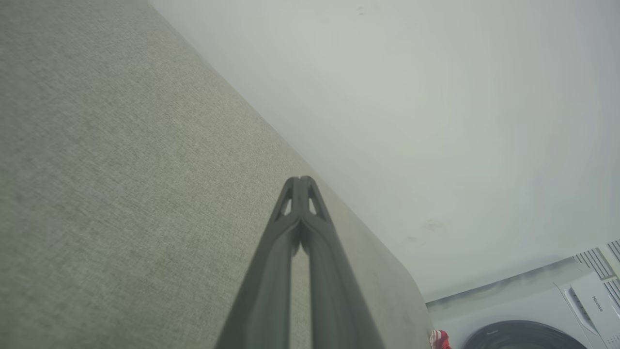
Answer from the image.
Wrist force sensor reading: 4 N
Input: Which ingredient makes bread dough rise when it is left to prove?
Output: Yeast
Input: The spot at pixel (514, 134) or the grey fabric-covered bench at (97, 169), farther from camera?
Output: The spot at pixel (514, 134)
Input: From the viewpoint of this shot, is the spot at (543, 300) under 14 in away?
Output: No
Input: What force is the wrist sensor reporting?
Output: The wrist sensor is reporting a force of 4 N.
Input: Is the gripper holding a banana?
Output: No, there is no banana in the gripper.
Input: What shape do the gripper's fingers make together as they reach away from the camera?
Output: They taper together into a narrow, pointed wedge.
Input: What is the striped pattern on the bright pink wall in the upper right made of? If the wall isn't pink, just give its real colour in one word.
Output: White
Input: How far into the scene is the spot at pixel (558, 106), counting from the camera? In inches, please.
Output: About 23.6 in
